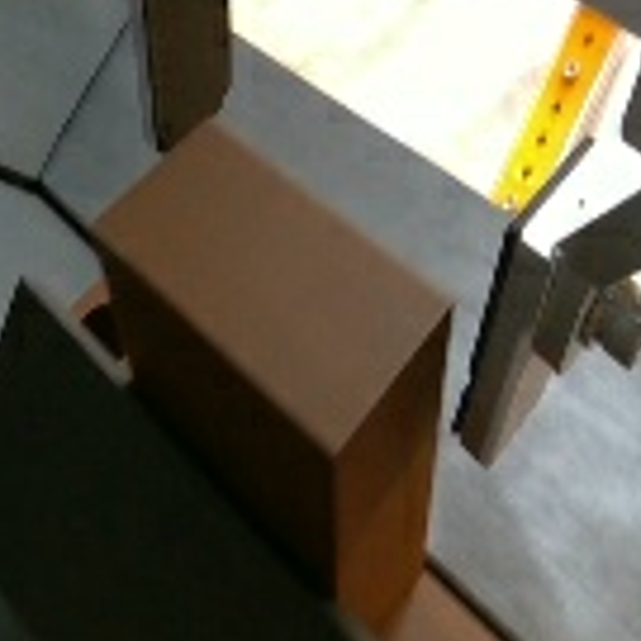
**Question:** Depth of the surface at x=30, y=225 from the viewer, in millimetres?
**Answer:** 436 millimetres

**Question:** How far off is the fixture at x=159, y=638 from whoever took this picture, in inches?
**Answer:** 5.7 inches

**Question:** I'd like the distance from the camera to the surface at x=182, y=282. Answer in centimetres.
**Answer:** 12.8 centimetres

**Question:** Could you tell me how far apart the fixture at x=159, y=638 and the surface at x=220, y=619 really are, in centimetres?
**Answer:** 1.6 centimetres

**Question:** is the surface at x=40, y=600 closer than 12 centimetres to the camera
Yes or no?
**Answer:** No

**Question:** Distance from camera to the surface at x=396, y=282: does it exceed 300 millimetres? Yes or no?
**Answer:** No

